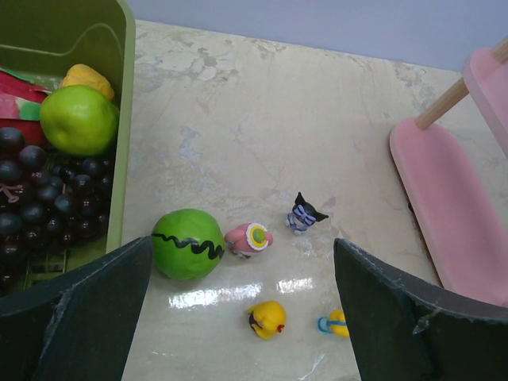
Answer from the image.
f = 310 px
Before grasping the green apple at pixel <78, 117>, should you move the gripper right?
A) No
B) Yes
A
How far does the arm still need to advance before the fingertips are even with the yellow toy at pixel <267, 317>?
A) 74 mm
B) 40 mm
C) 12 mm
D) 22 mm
B
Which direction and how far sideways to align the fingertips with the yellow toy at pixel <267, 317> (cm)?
Right by 1.7 cm.
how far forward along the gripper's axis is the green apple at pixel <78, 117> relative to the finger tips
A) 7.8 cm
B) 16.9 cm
B
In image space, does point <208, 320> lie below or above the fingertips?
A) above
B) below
B
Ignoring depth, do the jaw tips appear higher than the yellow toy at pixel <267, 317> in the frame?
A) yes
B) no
A
